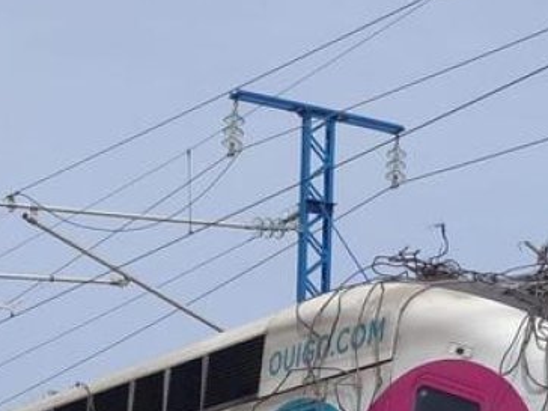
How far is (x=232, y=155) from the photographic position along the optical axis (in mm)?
29318

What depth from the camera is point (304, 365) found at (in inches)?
504

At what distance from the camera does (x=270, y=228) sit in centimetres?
3011

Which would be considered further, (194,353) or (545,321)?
(194,353)

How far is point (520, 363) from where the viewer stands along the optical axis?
10.9 metres

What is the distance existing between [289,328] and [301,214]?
51.6 feet

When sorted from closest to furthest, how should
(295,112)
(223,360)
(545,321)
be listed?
1. (545,321)
2. (223,360)
3. (295,112)

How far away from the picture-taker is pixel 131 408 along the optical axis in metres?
14.6

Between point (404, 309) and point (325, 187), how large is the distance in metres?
17.4

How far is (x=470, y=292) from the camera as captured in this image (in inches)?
466

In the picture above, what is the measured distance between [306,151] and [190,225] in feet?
7.37

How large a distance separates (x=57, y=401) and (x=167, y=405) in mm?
1899

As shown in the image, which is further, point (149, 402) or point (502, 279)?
point (149, 402)

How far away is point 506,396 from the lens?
1086cm

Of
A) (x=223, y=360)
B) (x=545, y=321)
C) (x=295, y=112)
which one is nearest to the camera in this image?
(x=545, y=321)

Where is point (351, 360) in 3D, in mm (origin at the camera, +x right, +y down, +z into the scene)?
(480, 957, 12298)

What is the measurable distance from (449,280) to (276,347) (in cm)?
153

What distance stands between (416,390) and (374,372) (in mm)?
540

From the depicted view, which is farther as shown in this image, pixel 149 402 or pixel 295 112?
pixel 295 112

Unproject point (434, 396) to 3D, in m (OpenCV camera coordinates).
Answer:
(0.92, 1.10, 11.38)

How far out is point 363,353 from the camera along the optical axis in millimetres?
12219

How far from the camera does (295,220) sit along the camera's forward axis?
2987cm

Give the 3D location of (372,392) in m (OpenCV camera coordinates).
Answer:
(0.59, 1.12, 11.95)
